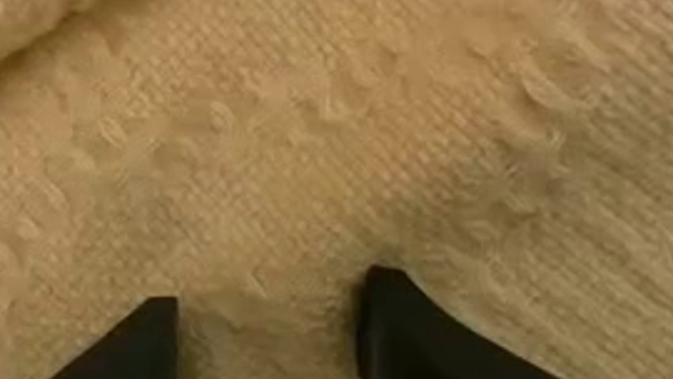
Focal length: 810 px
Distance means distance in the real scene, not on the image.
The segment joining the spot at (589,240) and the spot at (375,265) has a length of 2.5 cm.
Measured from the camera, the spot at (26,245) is 10.3 cm away.
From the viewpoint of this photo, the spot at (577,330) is 10.1 cm away.
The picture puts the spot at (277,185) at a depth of 10.2 cm.
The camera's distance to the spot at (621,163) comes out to 10.0 cm.
